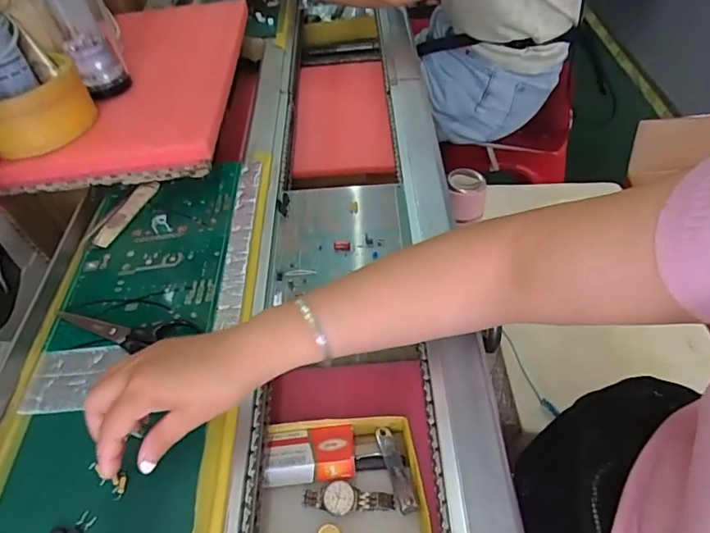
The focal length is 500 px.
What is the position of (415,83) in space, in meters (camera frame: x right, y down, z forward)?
(0.085, -0.258, 0.706)

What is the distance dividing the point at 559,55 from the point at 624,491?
0.82 metres

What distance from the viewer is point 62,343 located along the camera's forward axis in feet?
1.49

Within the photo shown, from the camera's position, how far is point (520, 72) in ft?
3.12

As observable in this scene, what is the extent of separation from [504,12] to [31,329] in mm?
830

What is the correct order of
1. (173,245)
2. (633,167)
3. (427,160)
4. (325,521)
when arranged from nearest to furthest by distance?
(325,521) → (173,245) → (427,160) → (633,167)

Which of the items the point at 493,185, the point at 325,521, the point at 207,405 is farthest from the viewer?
the point at 493,185

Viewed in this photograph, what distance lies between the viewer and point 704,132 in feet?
3.52

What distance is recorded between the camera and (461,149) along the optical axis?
1.10 m

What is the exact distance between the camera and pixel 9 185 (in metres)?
0.54

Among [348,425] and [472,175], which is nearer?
[348,425]

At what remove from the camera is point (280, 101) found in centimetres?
70.1

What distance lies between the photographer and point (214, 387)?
336mm

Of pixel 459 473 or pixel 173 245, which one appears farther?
pixel 173 245

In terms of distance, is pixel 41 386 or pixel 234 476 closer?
pixel 234 476

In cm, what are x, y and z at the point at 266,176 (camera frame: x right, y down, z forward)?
(-10.4, -10.6, 58.9)

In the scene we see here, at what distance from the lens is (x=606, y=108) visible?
103.3 cm

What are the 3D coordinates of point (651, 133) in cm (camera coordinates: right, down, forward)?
(64.0, -28.8, 108.2)

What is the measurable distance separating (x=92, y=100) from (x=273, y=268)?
1.035ft

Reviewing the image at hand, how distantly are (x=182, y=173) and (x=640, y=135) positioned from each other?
992mm

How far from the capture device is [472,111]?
100.4cm

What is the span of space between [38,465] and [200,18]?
618 millimetres

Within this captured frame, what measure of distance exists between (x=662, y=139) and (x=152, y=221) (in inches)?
42.07
